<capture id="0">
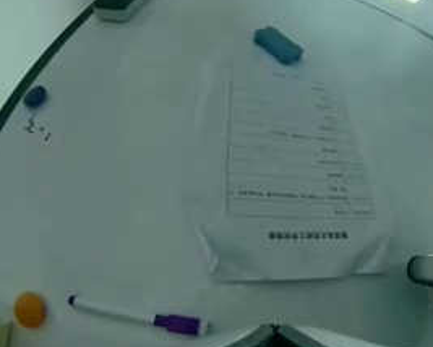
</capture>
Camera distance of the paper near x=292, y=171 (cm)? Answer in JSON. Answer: {"result_cm": 25}
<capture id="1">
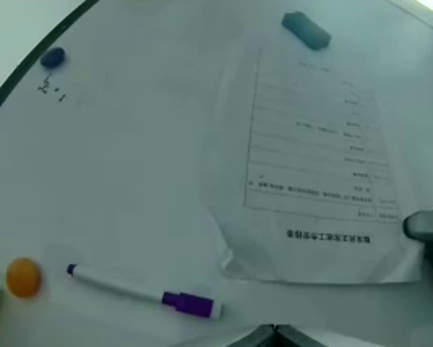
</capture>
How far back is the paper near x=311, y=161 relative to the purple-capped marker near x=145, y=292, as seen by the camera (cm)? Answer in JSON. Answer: {"result_cm": 5}
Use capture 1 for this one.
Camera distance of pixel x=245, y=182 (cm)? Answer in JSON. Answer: {"result_cm": 21}
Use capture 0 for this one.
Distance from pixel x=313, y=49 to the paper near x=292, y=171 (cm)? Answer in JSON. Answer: {"result_cm": 24}
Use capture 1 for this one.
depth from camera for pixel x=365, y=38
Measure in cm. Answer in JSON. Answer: {"result_cm": 35}
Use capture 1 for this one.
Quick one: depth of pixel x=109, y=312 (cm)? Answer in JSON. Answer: {"result_cm": 16}
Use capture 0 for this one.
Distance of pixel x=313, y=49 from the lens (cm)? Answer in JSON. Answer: {"result_cm": 36}
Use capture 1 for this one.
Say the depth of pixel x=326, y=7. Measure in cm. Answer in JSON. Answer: {"result_cm": 38}
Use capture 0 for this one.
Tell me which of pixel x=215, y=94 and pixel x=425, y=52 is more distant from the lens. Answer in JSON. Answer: {"result": "pixel x=425, y=52"}
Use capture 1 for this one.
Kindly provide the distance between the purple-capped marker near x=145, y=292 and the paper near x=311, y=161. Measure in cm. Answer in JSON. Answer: {"result_cm": 18}
